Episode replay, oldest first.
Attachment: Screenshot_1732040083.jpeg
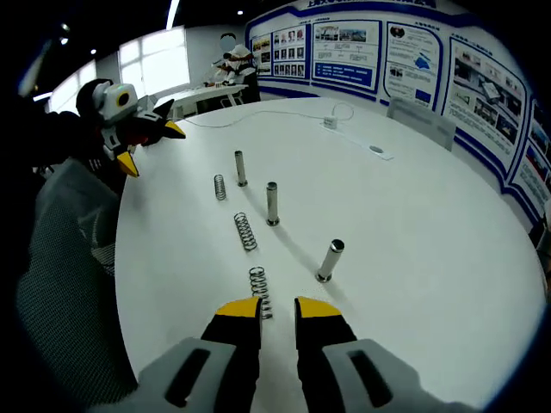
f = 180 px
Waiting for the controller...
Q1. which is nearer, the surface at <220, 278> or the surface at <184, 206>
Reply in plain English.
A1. The closer one is the surface at <220, 278>.

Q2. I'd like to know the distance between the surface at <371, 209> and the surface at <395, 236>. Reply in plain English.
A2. I get 5.6 cm.

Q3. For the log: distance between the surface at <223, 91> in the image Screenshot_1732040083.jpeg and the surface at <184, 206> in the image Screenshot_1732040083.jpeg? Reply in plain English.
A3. It's about 211.3 cm.

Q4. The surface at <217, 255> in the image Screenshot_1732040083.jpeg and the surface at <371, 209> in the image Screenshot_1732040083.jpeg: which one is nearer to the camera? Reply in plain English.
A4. The surface at <217, 255> in the image Screenshot_1732040083.jpeg is nearer.

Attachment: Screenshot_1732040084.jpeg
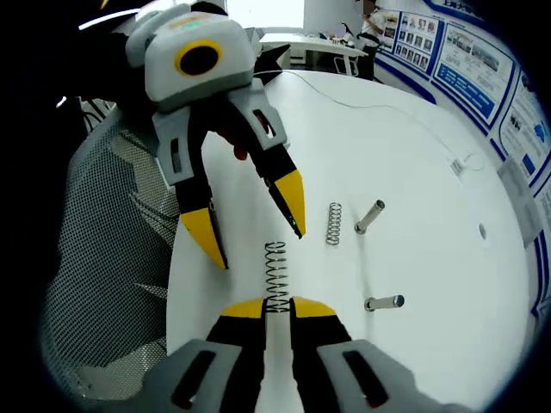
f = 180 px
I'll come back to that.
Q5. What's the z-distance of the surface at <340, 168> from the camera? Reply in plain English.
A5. 26.5 cm or so.

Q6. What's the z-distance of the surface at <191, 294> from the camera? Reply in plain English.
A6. Looks like 17.2 cm.

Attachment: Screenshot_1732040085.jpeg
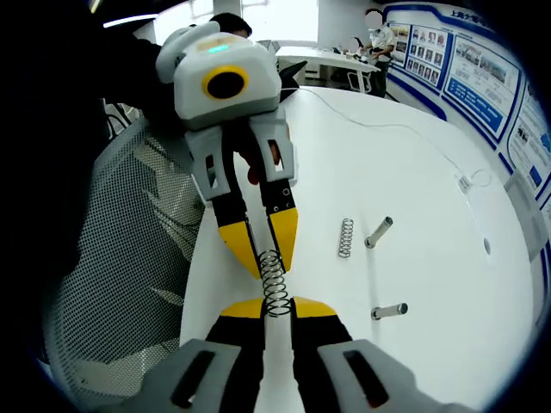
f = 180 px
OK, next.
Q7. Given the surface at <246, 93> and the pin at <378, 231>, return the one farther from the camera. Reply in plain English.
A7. The pin at <378, 231> is the more distant one.

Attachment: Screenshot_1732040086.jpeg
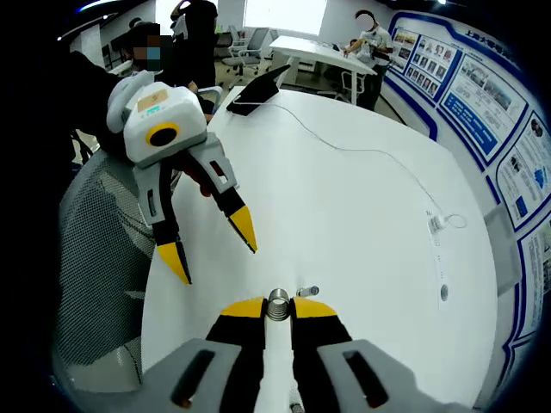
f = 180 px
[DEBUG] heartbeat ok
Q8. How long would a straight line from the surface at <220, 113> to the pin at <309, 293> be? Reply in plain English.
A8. approx 48.8 cm

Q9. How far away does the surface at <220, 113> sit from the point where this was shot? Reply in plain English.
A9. The camera is 43.8 cm from the surface at <220, 113>.

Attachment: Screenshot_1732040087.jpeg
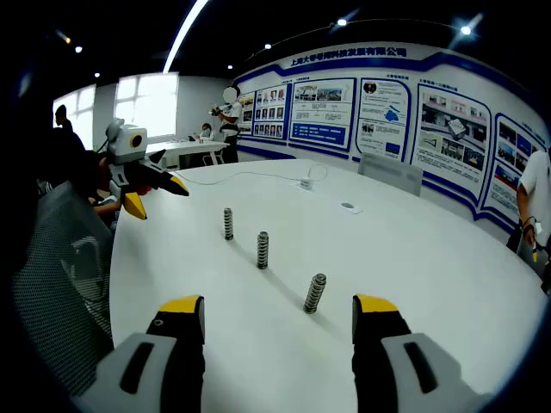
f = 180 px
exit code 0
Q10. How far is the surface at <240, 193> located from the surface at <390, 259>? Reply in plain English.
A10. The distance is about 43.6 cm.

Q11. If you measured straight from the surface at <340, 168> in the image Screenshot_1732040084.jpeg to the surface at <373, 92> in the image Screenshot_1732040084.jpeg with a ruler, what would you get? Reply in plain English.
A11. It's about 45.7 cm.

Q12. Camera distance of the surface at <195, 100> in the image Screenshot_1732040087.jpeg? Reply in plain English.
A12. I'd estimate 353.7 cm.

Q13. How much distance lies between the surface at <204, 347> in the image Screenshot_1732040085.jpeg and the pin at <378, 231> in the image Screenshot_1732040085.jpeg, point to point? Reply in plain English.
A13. They're about 20.6 cm apart.

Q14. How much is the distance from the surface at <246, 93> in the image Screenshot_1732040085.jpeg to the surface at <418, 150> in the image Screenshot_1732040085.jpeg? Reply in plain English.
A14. They're about 47.9 cm apart.

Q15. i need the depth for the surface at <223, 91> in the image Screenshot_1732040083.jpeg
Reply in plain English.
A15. 173.4 cm.

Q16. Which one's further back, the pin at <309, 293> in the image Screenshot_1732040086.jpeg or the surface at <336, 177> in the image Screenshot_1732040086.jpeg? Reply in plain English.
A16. The surface at <336, 177> in the image Screenshot_1732040086.jpeg is deeper.

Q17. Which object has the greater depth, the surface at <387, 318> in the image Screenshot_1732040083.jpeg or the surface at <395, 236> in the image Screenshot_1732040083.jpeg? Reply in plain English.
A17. Probably the surface at <395, 236> in the image Screenshot_1732040083.jpeg.

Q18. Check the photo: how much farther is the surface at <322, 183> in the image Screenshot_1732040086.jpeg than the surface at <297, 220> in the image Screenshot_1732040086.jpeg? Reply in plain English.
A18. Just about 4.8 cm.

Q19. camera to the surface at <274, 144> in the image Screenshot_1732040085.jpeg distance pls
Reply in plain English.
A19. About 13.5 cm.

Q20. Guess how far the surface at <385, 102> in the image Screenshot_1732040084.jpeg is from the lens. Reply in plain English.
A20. It's roughly 42.4 cm from the lens.

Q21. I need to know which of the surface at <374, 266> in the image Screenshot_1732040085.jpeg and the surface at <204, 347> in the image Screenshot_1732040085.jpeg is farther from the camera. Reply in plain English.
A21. That would be the surface at <374, 266> in the image Screenshot_1732040085.jpeg.

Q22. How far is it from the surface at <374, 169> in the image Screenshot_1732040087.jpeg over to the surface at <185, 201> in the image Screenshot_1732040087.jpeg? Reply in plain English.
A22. 102.7 cm or so.

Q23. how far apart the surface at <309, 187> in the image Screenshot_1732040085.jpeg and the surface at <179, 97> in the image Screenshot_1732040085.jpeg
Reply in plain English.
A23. Around 22.7 cm.

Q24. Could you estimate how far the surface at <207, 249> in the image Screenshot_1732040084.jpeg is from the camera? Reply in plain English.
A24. The camera is 11.5 cm from the surface at <207, 249> in the image Screenshot_1732040084.jpeg.

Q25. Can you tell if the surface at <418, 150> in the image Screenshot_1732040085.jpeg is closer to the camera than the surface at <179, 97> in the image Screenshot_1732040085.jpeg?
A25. nope

